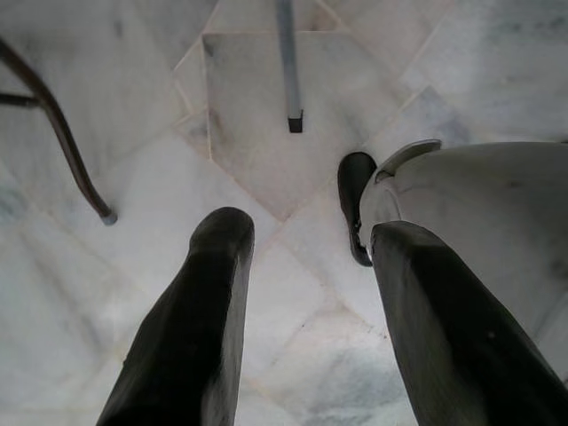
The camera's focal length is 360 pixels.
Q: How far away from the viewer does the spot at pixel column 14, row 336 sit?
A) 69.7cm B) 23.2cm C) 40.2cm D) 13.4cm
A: A) 69.7cm
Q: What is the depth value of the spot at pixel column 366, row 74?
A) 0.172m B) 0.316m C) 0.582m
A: C) 0.582m
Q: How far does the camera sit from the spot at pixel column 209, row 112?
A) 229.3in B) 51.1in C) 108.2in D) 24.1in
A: D) 24.1in
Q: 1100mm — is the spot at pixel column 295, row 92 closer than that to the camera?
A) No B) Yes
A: B) Yes
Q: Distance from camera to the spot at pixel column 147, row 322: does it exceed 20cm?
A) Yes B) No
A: B) No
